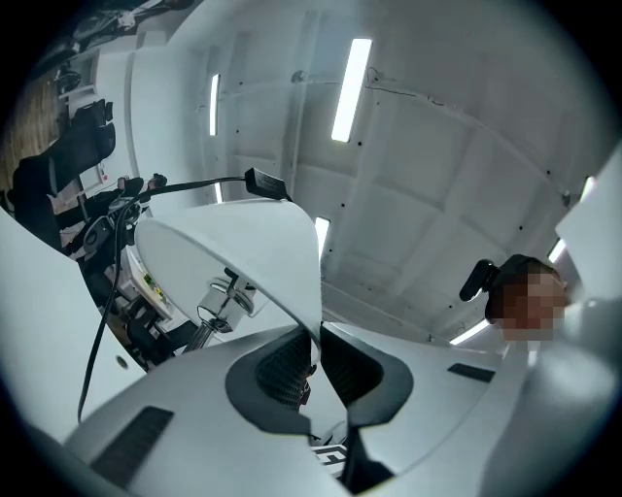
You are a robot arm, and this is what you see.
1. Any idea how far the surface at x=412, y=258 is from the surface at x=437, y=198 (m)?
1.148 m
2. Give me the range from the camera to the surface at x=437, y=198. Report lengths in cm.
176.2 cm
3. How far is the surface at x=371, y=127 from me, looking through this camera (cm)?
167.3 cm
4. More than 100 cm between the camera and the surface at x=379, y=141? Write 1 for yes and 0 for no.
1
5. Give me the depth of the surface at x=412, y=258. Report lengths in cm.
241.1 cm
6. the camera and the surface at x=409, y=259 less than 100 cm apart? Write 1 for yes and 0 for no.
0
